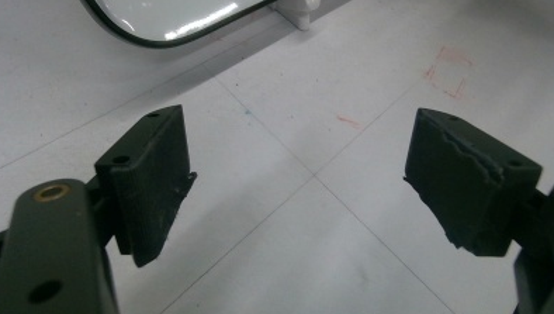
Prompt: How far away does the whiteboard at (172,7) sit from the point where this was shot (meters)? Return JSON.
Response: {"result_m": 0.14}

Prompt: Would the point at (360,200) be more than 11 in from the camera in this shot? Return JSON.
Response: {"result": false}

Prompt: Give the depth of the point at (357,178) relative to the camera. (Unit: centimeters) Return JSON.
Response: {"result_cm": 16}

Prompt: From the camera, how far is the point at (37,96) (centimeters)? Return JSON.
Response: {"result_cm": 15}

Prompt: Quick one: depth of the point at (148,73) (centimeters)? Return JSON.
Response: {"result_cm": 17}

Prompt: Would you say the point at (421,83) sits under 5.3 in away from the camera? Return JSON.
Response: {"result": false}

